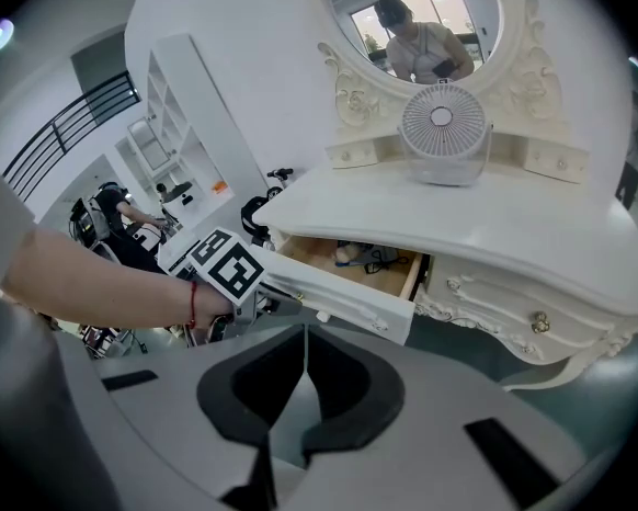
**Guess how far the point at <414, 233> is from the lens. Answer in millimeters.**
Approximately 214 mm.

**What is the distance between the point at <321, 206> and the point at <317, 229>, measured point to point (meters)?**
I get 0.083 m.

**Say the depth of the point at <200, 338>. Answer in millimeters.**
It's about 199 mm away.

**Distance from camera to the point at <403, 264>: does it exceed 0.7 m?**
No

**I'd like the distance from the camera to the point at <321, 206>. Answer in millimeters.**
I'd estimate 367 mm.

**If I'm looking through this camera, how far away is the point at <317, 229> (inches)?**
It's 12.4 in away.

